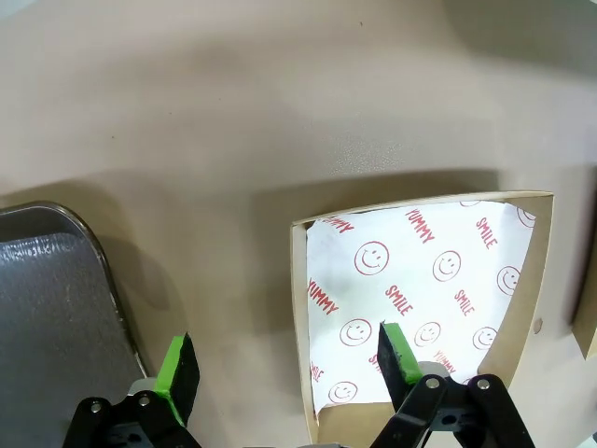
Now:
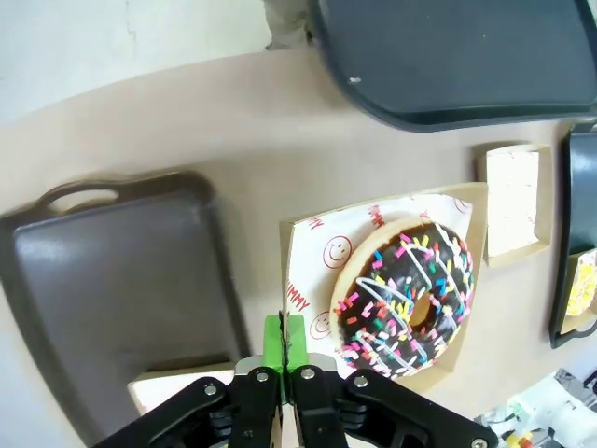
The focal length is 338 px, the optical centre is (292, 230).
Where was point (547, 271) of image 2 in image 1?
out of view
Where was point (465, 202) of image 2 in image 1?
moved
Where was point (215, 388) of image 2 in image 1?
on the gripper
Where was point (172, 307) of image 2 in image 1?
hidden
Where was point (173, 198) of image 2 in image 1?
[55, 246]
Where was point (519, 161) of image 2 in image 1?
out of view
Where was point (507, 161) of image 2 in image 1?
out of view
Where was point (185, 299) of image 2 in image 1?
hidden
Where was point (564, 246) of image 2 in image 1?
out of view
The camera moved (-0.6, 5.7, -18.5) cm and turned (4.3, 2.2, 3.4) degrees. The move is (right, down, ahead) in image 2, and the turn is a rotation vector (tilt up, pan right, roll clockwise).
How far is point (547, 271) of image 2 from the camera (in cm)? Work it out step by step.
In image 1: out of view, so can't triangulate
Estimated depth ≈ 43.6 cm
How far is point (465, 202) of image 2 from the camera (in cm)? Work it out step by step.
In image 1: it moved, so can't triangulate
Estimated depth ≈ 18.0 cm
